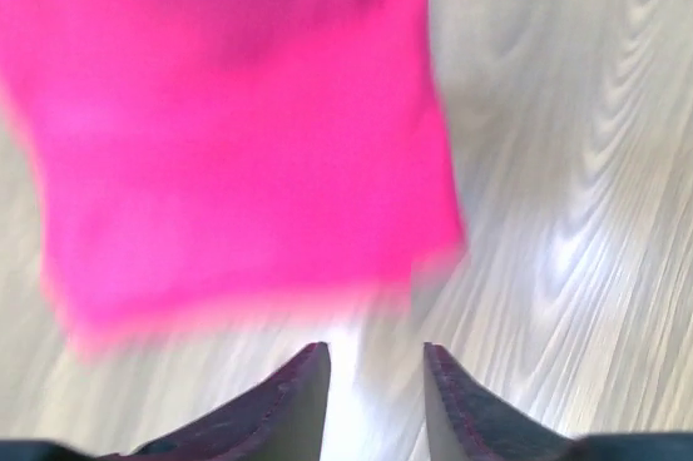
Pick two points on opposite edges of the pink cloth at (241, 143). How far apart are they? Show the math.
True size ≈ 23.4 cm
Edges: (34, 173), (442, 115)
Size in the image = √((442 − 34)² + (173 − 115)²) = 412 px
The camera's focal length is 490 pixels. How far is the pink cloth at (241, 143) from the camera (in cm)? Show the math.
Depth = focal length × true size ÷ size in the image = 490 × 23.4 ÷ 412 = 27.8 cm
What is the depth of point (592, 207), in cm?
27.1
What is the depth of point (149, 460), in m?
0.06
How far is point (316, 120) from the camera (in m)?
0.27
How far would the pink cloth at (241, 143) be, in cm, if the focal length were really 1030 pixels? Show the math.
Depth = focal length × true size ÷ size in the image = 1030 × 23.4 ÷ 412 = 58.5 cm
